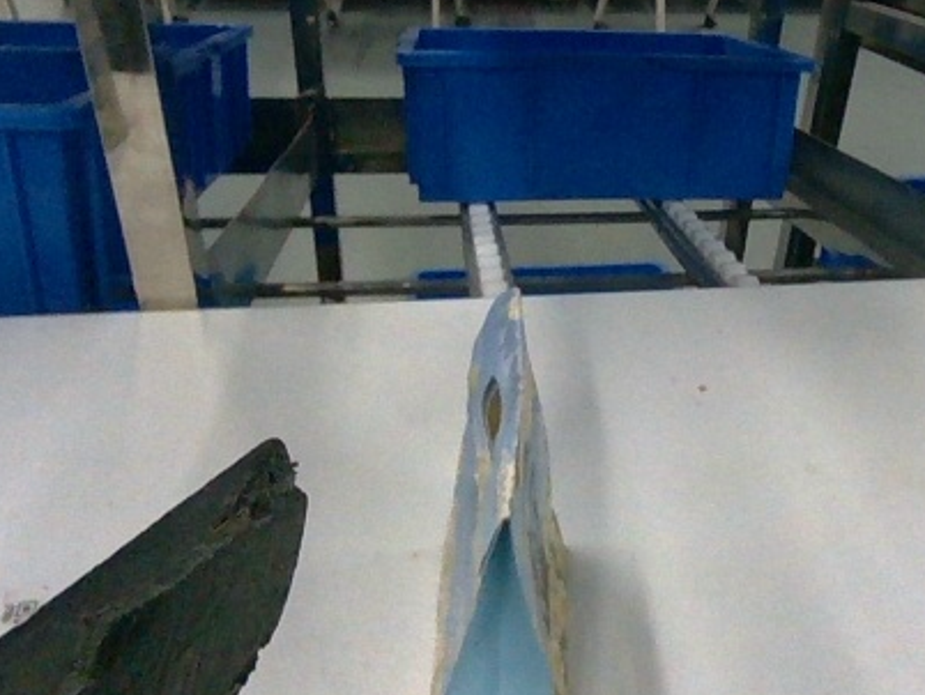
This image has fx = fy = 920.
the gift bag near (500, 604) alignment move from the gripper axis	Left by 1.8 inches, down by 7.0 inches
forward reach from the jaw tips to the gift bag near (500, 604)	5.0 inches
